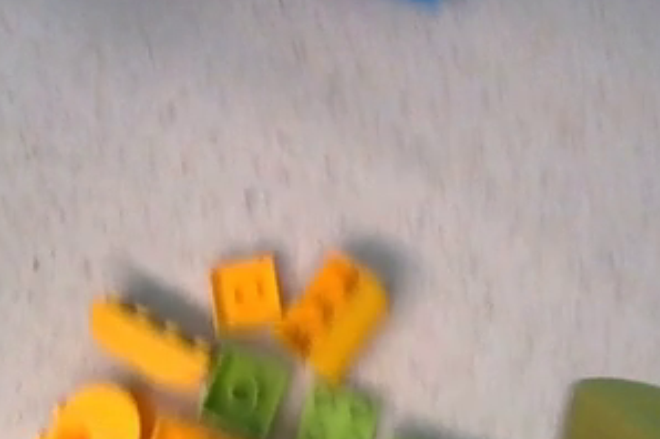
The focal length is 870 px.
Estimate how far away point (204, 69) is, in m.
0.466
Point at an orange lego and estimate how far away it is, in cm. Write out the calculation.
Pixel: (339, 311)
Edge pixels: (303, 358), (367, 271)
Size in the image = sqrt((367 - 303)^2 + (358 - 271)^2) = 108 px
Actual size: about 4.7 cm
Distance = focal length * actual size / size in the image = 870 * 4.7 / 108 = 37.9 cm
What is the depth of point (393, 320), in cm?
39.8
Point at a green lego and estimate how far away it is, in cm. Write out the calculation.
Pixel: (246, 391)
Edge pixels: (231, 433), (258, 353)
Size in the image = sqrt((258 - 231)^2 + (433 - 353)^2) = 84 px
Actual size: about 3.6 cm
Distance = focal length * actual size / size in the image = 870 * 3.6 / 84 = 37.3 cm
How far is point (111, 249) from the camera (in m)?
0.441
